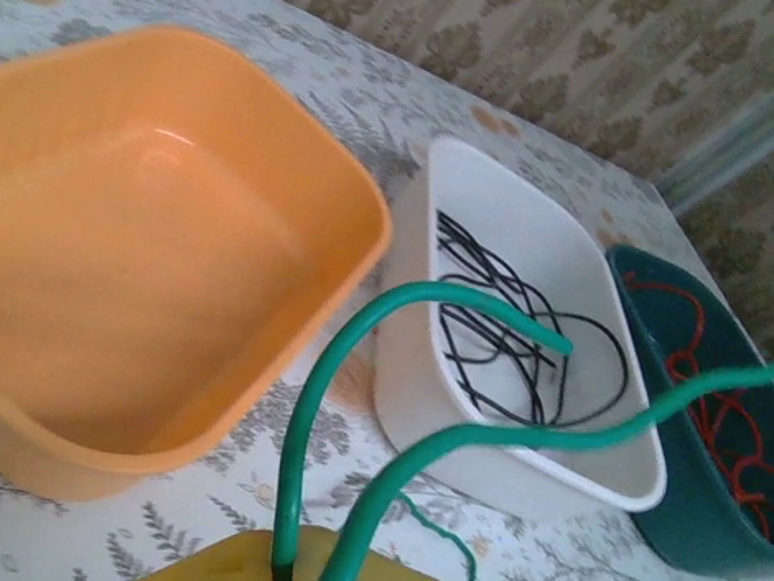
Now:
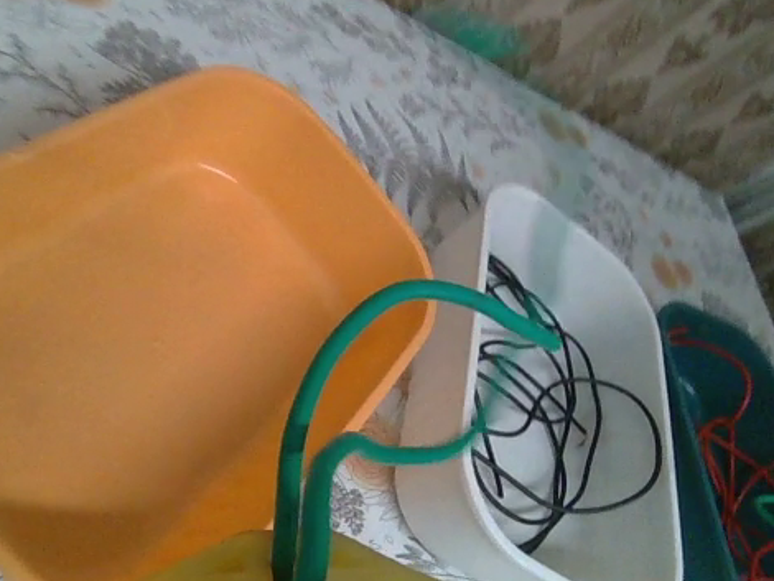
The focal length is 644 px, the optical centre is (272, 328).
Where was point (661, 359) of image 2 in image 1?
[613, 287]
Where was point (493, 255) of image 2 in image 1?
[443, 214]
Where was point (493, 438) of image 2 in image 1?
[466, 366]
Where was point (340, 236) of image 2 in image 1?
[295, 182]
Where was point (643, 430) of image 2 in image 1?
[606, 349]
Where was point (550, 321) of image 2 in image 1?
[508, 273]
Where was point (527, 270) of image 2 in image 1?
[478, 227]
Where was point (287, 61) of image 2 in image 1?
hidden
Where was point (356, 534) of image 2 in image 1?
[342, 453]
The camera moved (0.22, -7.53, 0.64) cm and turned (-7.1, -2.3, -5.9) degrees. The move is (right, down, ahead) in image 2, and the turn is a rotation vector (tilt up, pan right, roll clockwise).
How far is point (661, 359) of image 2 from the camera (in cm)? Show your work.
In image 1: (613, 287)
Lens distortion: small
Corrected for the turn = (613, 287) rotated by (7.1, 2.3, 5.9) degrees = (658, 242)
Disparity in y = 242 - 359 = -117 px
Pixels from centre = 242 - 328 = -86 px
Depth = (focal length · move down - pixels from centre · move ahead) / disparity = (644 · (-7.53) - (-86) · 0.64) / (-117) = (-4849.32 - (-55.04)) / (-117) = -4794.28 / (-117) = 41.0 cm
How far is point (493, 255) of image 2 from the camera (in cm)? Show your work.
In image 1: (443, 214)
Lens distortion: small
Corrected for the turn = (443, 214) rotated by (7.1, 2.3, 5.9) degrees = (492, 148)
Disparity in y = 148 - 255 = -107 px
Pixels from centre = 148 - 328 = -180 px
Depth = (focal length · move down - pixels from centre · move ahead) / disparity = (644 · (-7.53) - (-180) · 0.64) / (-107) = (-4849.32 - (-115.2)) / (-107) = -4734.12 / (-107) = 44.2 cm
